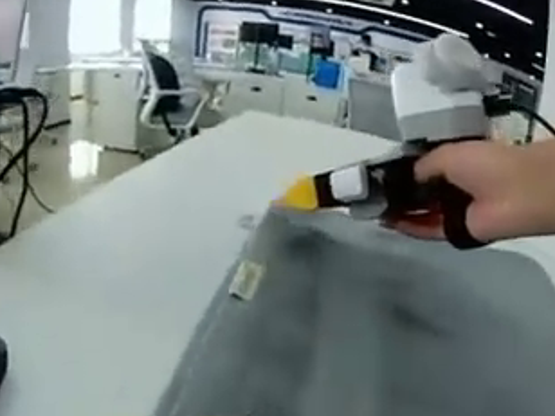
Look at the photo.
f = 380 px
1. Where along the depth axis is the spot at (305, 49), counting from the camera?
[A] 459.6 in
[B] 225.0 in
B
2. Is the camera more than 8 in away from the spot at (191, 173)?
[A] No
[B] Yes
B
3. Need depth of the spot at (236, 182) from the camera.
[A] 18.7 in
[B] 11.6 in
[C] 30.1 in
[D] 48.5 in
A
